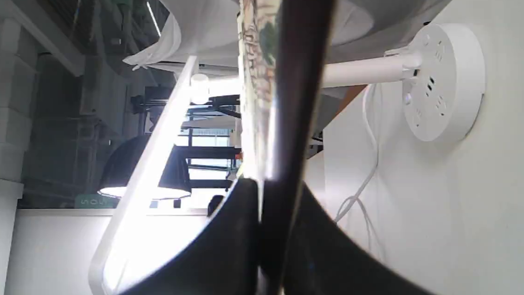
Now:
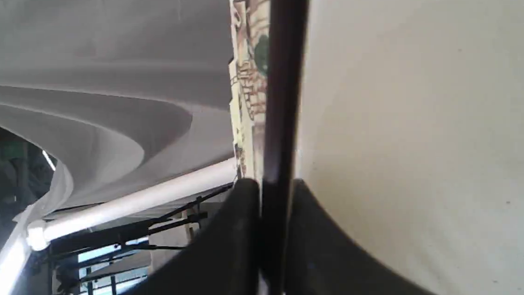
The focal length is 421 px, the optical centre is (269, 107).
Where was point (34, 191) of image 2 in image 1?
[134, 38]
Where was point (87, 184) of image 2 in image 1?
[192, 44]
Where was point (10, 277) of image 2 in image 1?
[176, 125]
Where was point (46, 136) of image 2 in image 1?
out of view
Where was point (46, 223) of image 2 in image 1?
[208, 78]
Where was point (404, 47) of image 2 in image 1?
out of view
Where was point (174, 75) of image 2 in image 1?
out of view
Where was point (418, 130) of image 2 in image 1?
out of view
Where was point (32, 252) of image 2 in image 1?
[190, 103]
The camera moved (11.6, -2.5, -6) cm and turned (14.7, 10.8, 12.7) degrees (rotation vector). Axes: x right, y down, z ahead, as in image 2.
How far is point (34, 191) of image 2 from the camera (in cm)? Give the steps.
Same point in image 1: (134, 38)
Lens distortion: small
Without the rotation = (134, 38) rotated by (-14.7, -10.8, -12.7) degrees = (39, 188)
Shift in x = 39 − 34 = 5 px, too small to triangulate
Depth by eye ≈ 551.4 cm
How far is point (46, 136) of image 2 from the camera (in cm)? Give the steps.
Same point in image 1: out of view, so can't triangulate
Depth by eye ≈ 192.2 cm
